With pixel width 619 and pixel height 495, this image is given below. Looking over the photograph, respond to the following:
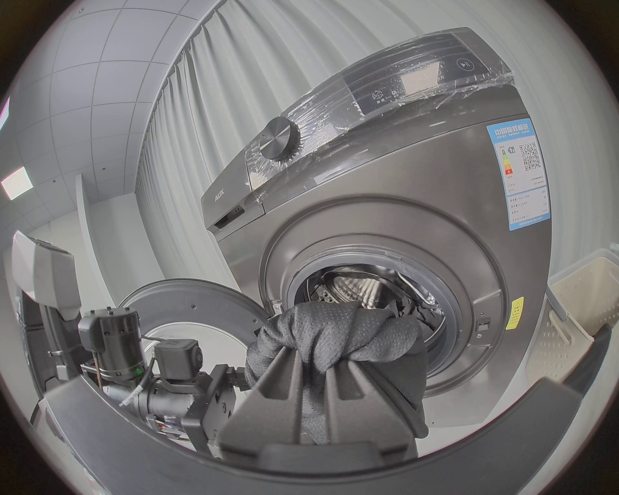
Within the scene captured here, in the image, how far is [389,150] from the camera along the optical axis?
5.99 inches

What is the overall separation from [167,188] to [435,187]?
2.413 metres

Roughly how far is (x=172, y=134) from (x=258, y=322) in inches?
81.90

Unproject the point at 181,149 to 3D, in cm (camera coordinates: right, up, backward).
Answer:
(-121.6, 91.8, -119.2)

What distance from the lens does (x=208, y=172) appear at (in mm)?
1043

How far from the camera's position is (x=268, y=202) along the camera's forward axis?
0.850 ft

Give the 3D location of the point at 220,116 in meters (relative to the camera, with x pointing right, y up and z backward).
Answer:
(-0.603, 0.877, -0.860)

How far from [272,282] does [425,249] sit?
0.945 ft

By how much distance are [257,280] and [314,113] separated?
332 mm

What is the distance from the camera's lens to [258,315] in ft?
1.117

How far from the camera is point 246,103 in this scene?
78.9cm

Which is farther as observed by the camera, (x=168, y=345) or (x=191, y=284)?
(x=191, y=284)

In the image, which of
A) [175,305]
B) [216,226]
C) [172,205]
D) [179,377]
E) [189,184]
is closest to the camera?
[179,377]

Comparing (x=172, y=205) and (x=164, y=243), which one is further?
(x=164, y=243)

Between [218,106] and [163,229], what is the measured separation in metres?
2.105

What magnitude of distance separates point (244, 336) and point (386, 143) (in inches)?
16.26

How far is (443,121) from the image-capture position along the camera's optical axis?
11.3cm

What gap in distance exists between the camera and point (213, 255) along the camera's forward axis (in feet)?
4.510

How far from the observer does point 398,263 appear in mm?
197

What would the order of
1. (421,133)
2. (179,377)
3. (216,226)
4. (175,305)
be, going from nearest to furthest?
(179,377), (421,133), (175,305), (216,226)

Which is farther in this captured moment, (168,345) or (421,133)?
(421,133)

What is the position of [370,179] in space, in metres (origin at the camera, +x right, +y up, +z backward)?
(0.068, 0.076, -0.175)

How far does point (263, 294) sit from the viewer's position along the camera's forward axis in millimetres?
379
